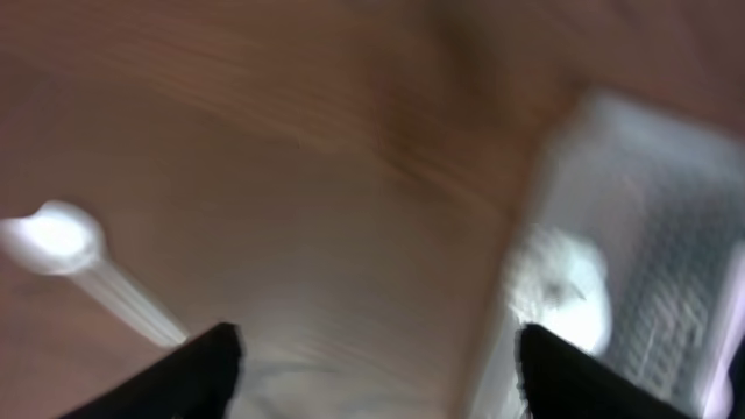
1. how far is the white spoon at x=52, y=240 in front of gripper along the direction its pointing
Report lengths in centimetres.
About 22 cm
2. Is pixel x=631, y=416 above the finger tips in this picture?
No
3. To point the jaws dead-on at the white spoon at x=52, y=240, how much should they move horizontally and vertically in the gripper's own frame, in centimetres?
29 cm to the left, then 10 cm down
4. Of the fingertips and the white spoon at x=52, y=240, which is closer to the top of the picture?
The white spoon at x=52, y=240
